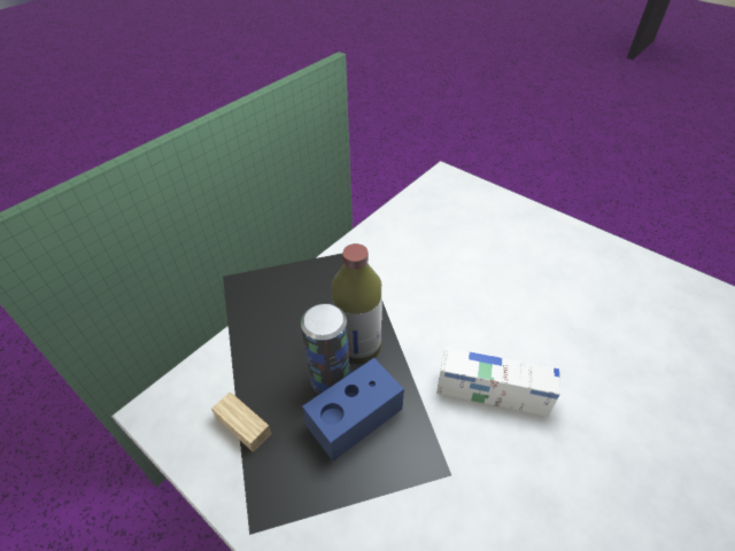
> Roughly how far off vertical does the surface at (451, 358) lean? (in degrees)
90°
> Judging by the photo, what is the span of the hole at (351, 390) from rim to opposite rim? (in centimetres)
2 cm
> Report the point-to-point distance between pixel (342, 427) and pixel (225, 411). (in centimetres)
15 cm
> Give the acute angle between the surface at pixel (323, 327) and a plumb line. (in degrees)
90°
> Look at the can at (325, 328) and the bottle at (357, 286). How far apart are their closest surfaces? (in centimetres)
1 cm
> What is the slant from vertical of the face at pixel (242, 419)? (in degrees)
90°
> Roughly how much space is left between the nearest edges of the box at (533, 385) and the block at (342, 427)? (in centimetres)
5 cm
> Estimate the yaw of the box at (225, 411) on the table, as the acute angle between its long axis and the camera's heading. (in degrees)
50°
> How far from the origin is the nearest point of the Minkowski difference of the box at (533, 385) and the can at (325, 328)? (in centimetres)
12 cm
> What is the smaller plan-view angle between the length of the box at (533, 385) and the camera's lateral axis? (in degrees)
14°
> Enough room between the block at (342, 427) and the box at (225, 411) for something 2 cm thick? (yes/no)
yes
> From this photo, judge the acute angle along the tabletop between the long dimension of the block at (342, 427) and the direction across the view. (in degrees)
38°
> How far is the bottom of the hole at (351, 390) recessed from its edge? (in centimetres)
2 cm
